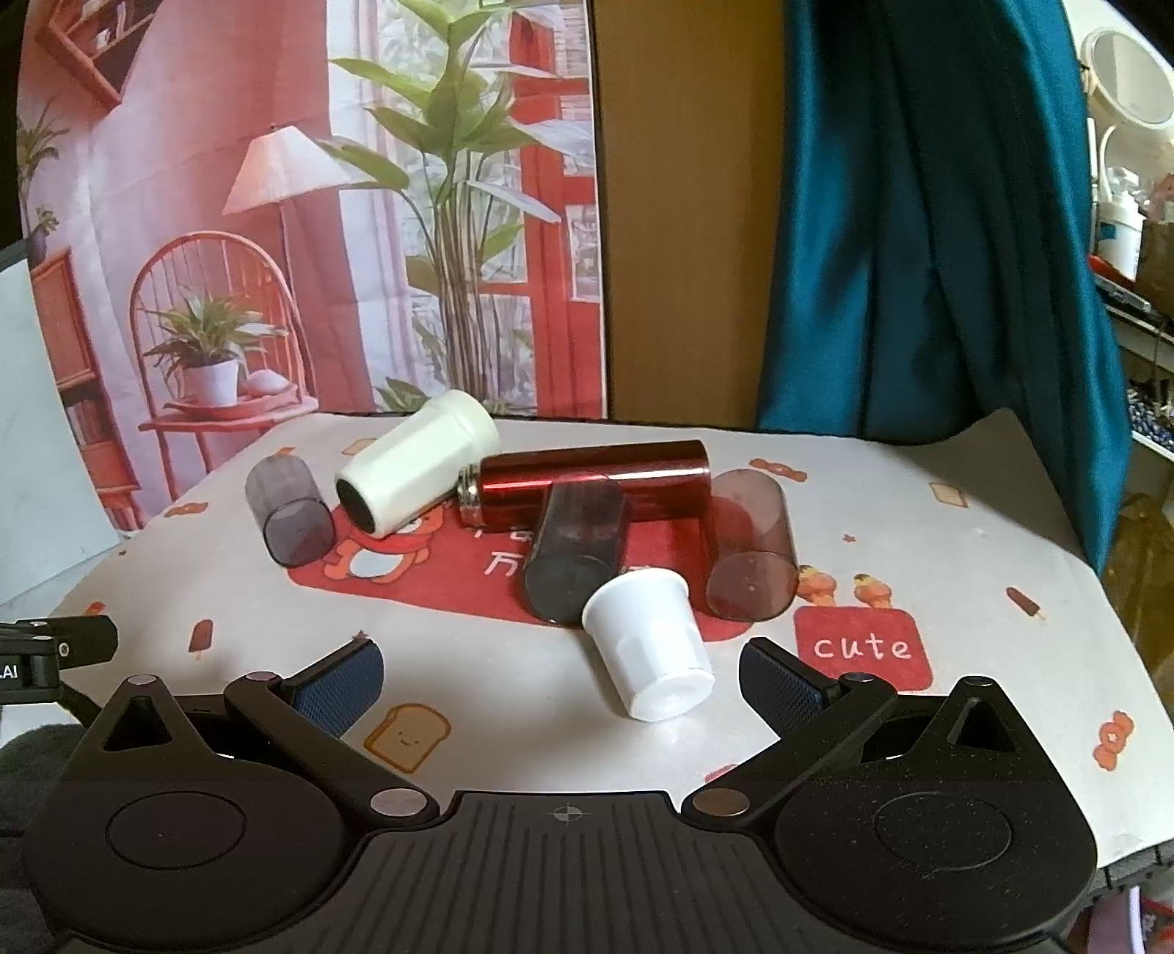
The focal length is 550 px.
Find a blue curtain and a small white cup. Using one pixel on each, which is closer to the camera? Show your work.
Blue curtain: pixel (940, 221), depth ≈ 35.6 cm
Small white cup: pixel (654, 654), depth ≈ 27.3 cm
Depths: 27.3 < 35.6
Closer to the camera: small white cup
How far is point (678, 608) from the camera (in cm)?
29.5
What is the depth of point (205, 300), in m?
0.77
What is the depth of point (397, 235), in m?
0.73
